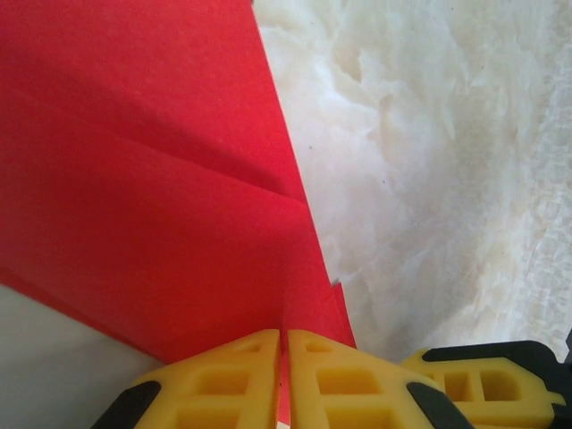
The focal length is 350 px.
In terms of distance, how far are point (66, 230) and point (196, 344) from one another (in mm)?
38

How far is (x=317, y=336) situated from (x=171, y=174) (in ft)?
0.16

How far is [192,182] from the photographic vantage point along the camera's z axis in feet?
0.24

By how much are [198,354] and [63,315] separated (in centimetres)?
2.8

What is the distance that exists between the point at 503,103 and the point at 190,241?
0.19 meters

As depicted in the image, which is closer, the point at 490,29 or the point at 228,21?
the point at 228,21

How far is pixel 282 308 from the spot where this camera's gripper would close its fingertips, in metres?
0.01

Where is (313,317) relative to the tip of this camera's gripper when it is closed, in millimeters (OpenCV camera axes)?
(9, -5, 9)

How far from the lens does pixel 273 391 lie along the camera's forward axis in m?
0.07

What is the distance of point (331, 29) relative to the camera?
0.10 m

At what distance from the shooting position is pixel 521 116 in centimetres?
20.8

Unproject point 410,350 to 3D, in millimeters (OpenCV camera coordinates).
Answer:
(56, 58, 151)

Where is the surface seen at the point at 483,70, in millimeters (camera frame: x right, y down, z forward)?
(97, -70, 165)

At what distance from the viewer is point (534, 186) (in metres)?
0.24

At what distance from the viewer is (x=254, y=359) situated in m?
0.07

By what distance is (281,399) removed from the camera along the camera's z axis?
0.10m

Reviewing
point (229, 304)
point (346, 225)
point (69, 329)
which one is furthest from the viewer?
point (346, 225)

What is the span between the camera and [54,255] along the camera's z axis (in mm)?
60

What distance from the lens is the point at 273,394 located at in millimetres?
65

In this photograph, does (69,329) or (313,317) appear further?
(313,317)

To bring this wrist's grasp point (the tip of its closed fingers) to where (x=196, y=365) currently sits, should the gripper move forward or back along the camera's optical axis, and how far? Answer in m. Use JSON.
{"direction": "back", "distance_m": 0.024}

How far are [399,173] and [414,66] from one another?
0.04 m

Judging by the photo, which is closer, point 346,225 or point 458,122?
point 346,225

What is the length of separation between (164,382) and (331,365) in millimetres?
32

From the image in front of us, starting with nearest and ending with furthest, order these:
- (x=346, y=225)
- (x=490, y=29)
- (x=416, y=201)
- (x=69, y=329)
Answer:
1. (x=69, y=329)
2. (x=346, y=225)
3. (x=416, y=201)
4. (x=490, y=29)

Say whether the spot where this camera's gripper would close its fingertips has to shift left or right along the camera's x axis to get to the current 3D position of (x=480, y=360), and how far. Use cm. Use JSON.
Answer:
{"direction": "right", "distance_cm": 5.9}

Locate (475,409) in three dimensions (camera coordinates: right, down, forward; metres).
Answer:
(0.051, 0.050, 0.091)
